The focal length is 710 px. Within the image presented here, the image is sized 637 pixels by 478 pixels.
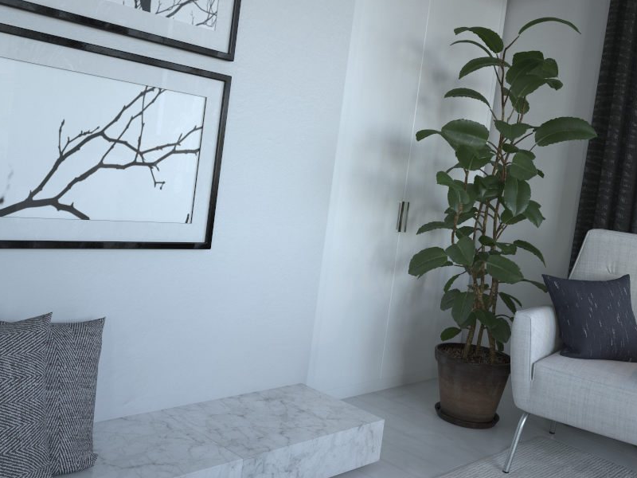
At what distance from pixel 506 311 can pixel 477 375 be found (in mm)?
687

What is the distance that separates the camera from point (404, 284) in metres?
3.07

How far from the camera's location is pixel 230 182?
2175 mm

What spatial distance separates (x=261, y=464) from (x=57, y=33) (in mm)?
1219

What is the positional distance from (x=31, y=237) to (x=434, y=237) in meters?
1.88

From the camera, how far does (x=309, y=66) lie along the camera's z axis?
2.32 metres

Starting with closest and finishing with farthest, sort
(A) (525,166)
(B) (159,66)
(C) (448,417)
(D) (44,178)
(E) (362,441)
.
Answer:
(D) (44,178) → (B) (159,66) → (E) (362,441) → (A) (525,166) → (C) (448,417)

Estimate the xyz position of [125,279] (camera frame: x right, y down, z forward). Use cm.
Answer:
(-53, 11, 198)

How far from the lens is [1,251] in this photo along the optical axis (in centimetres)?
172

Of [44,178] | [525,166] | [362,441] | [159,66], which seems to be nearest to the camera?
[44,178]

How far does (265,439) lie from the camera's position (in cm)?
201

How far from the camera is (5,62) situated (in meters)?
1.63

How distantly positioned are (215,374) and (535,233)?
1.68 m

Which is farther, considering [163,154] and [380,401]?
[380,401]

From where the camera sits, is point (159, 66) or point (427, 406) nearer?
point (159, 66)

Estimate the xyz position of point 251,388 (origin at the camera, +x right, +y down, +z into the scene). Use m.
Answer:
(-0.22, 0.49, 2.38)

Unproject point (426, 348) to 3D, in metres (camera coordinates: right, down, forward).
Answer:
(0.50, 0.50, 3.26)

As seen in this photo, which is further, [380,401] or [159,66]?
[380,401]

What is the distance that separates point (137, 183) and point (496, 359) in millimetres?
1639

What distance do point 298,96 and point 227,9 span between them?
0.40 meters

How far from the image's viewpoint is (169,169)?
1.99 metres

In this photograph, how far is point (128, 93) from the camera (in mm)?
1863

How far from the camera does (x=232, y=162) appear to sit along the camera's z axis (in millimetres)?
2166
